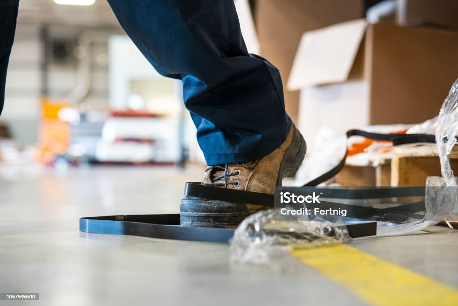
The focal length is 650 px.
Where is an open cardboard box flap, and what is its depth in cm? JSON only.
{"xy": [326, 55], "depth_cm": 197.8}
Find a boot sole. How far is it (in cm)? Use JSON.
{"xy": [236, 209], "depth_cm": 107.3}
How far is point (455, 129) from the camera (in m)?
1.160
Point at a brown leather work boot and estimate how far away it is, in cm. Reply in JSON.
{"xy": [243, 181], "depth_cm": 108.4}
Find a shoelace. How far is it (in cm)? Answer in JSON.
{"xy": [226, 174], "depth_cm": 109.8}
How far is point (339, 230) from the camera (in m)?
0.997
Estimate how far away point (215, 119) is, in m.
1.084
